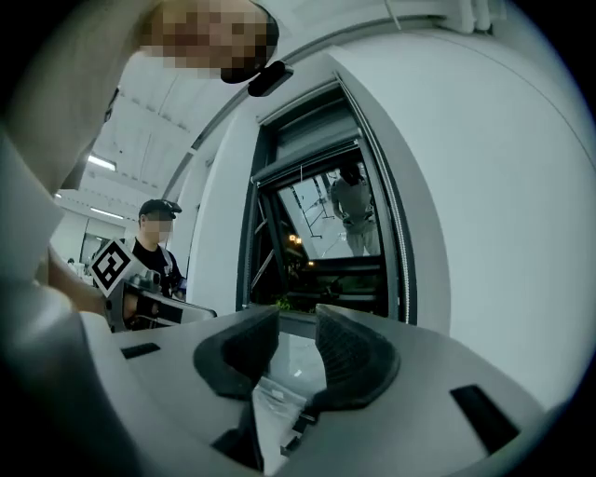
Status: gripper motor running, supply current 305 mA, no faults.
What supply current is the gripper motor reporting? The reported supply current is 305 mA.
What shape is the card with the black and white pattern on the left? Square, tilted like a diamond
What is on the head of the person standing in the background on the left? A dark cap
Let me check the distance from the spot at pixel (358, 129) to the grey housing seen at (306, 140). Measured in 3D, the distance from the spot at pixel (358, 129) to the grey housing seen at (306, 140) is 68.1 centimeters.
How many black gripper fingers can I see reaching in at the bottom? There are two black gripper fingers.
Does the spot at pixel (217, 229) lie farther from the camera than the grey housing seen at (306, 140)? No.
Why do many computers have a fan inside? A fan moves air over the hot parts to keep them from overheating.
